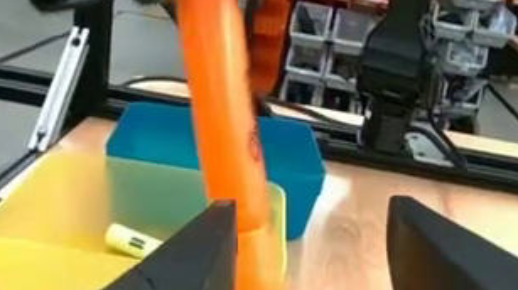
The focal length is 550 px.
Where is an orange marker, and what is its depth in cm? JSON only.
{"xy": [216, 140], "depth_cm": 14.3}
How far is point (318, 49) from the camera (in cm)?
224.6
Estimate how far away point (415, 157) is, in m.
0.637
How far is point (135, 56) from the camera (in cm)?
358.3
